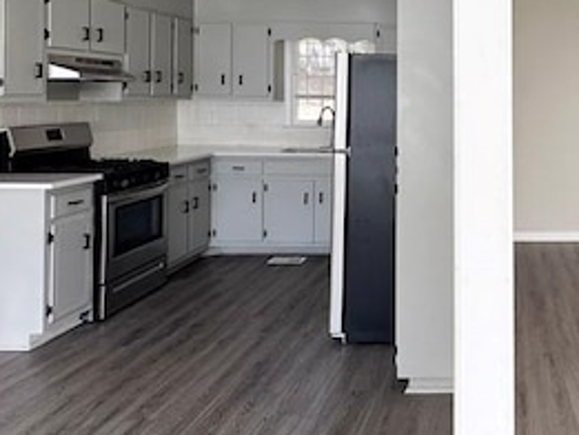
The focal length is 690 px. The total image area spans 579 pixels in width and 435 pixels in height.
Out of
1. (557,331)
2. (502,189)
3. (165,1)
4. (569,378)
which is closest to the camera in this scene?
(502,189)

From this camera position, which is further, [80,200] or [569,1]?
[569,1]

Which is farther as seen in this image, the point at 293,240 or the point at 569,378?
the point at 293,240

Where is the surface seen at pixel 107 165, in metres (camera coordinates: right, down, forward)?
(-1.24, -0.39, 5.15)

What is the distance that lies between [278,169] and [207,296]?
4.97ft

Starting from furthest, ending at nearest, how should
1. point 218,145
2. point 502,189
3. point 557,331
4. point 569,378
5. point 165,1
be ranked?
point 218,145 > point 165,1 > point 557,331 > point 569,378 > point 502,189

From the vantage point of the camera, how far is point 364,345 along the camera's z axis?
413 cm

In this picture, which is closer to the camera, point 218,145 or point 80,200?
point 80,200

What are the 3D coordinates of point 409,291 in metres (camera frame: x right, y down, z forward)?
(0.62, 0.37, 3.46)

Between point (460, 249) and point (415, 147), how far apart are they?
6.11ft

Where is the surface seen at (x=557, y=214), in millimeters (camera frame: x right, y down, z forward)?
(2745, -32, 6702)

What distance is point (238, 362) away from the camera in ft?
12.9

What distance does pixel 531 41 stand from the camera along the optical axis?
6.54m

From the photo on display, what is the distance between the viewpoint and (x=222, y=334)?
4421mm

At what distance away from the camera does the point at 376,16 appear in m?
6.18

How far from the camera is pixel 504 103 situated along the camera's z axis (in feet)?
4.95

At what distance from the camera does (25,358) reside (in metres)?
4.18

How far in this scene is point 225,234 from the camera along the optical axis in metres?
6.53

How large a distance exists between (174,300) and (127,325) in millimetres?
550

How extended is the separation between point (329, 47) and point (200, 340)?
3478 millimetres

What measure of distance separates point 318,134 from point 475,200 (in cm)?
528

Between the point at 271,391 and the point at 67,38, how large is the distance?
8.95ft

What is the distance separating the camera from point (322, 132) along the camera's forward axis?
6.73 m
